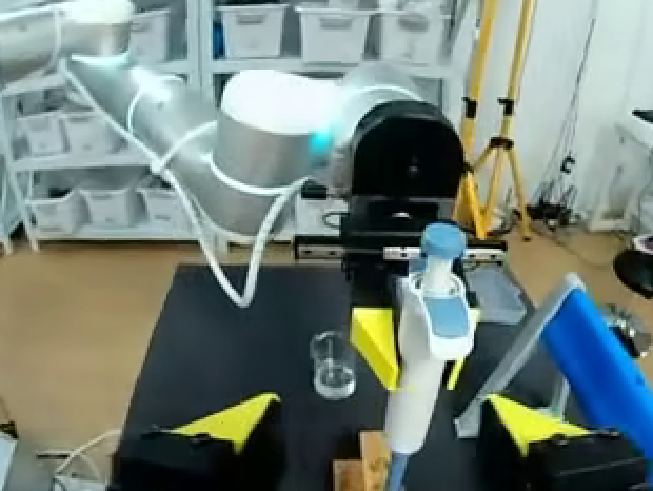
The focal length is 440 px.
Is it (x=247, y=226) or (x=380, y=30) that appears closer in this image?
(x=247, y=226)

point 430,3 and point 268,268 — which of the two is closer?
point 268,268

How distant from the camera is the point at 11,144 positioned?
6.996ft

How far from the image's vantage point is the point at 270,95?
0.39m

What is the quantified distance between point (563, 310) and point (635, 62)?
2657mm

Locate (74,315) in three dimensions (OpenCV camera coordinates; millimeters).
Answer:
(-1190, 321, 1829)

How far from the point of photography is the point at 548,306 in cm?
42.7

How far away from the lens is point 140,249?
7.415 ft

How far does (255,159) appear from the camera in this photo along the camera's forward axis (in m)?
0.40

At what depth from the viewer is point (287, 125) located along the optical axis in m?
0.39

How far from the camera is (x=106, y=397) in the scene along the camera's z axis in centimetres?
147.2

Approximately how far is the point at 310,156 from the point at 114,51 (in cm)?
39.0

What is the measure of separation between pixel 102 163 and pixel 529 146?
2385 mm

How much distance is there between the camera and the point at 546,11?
2.00 metres

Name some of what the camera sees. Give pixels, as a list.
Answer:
- pipette [422, 350]

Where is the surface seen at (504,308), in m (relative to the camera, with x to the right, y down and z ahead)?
(0.300, 0.109, 0.707)

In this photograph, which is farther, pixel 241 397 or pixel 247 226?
pixel 241 397

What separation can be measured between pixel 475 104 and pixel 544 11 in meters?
0.96
